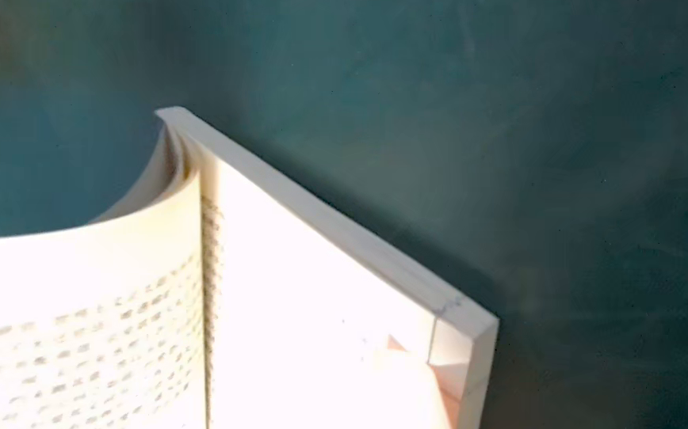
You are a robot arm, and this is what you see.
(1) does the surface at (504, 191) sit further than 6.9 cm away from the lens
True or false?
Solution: true
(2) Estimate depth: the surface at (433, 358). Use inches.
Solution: ~4.3 in
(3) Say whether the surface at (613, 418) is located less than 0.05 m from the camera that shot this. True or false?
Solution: false
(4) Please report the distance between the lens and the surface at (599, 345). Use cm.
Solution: ~8.8 cm
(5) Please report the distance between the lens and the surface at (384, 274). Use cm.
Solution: ~11.7 cm
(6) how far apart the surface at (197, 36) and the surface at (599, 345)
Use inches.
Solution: ~5.3 in
